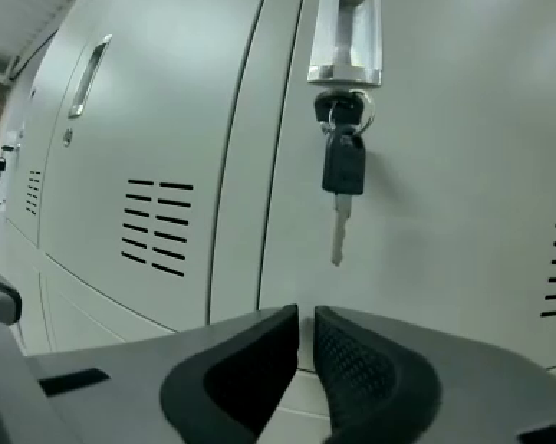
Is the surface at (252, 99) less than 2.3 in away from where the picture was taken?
Nope
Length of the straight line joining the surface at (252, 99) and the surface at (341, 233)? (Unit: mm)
95 mm
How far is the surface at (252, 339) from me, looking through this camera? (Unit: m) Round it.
0.08 m
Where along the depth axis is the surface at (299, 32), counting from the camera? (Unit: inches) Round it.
4 in
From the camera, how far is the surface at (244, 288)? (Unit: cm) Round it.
12 cm
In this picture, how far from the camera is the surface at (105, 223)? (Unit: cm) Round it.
16 cm
